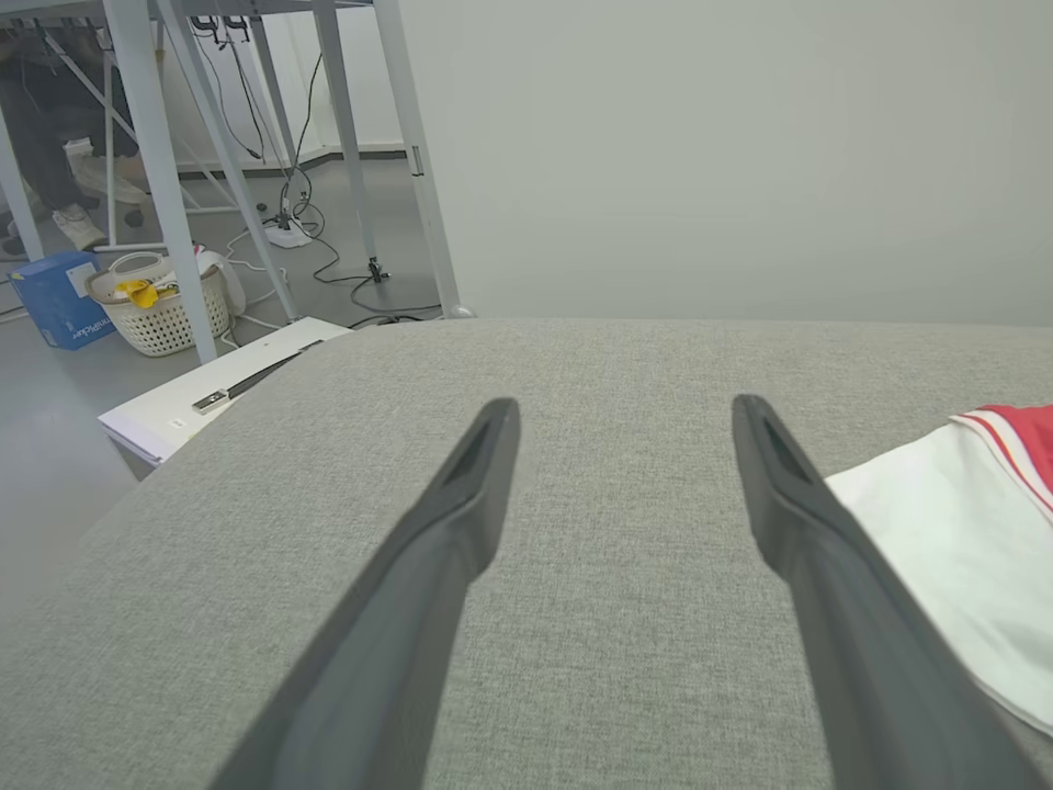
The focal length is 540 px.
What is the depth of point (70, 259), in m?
1.059
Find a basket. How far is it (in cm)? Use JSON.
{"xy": [154, 327], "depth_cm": 100.1}
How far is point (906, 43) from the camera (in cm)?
45.9
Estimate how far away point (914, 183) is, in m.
0.518
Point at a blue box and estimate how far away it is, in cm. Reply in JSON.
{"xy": [66, 314], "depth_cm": 105.3}
